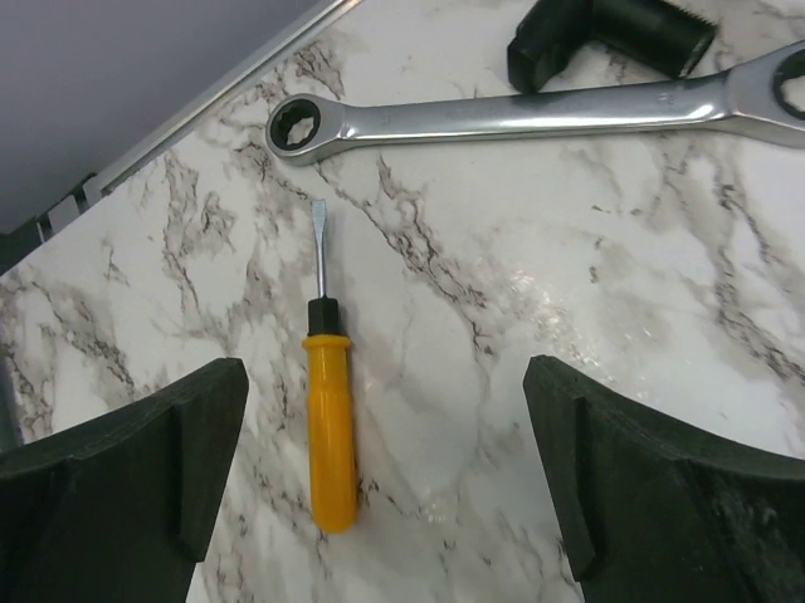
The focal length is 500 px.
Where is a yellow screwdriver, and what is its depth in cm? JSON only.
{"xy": [333, 484], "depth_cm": 18.3}
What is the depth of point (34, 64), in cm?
24.6
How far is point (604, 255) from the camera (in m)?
0.18
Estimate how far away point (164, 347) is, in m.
0.23
